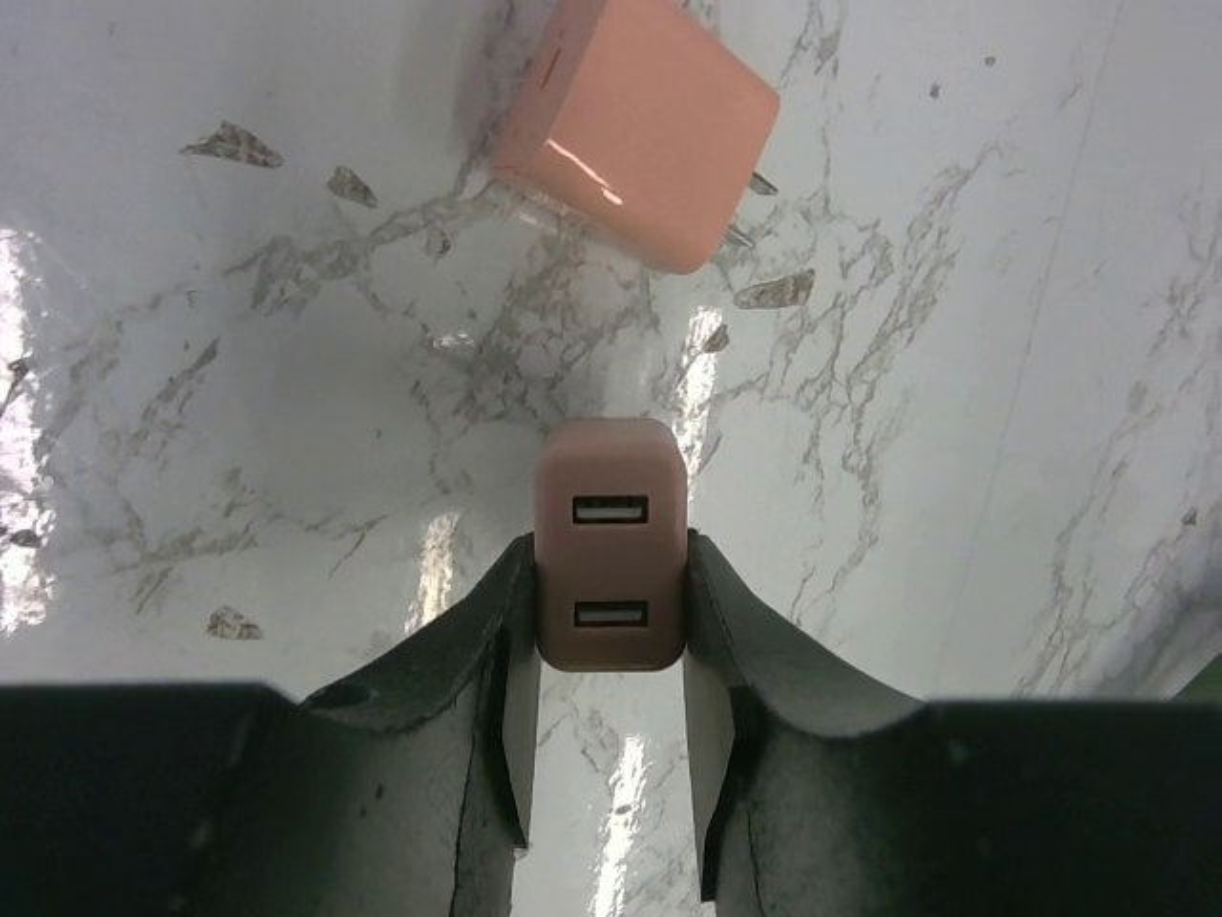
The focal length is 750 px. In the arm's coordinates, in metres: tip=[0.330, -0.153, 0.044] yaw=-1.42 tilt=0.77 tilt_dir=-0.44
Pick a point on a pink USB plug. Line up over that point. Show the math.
Pink USB plug: pixel (608, 476)
Going straight down, the gripper lands at: (545, 506)
Gap right in the image ≈ -0.010 m (measured parallel to the ground, though from here the point appears right of the landing spot)
Gap up in the image ≈ 0.022 m
Image right, in the arm's axes = (cos(yaw), sin(yaw)) = (cos(-1.42), sin(-1.42)) = (0.150, -0.989)
Image up, in the arm's axes = (-sin(yaw), cos(yaw)) = (0.989, 0.150)
Move = gap right × image right + gap up × image up = -0.010 × (0.150, -0.989) + 0.022 × (0.989, 0.150) = (0.020, 0.013) m
Target = tip + move = (0.330, -0.153) + (0.020, 0.013) = (0.350, -0.140) m
Distance to move = √(0.020² + 0.013²) = 0.024 m
Already lined up (within 0.02 m)? 0.024 ≥ 0.02, so no
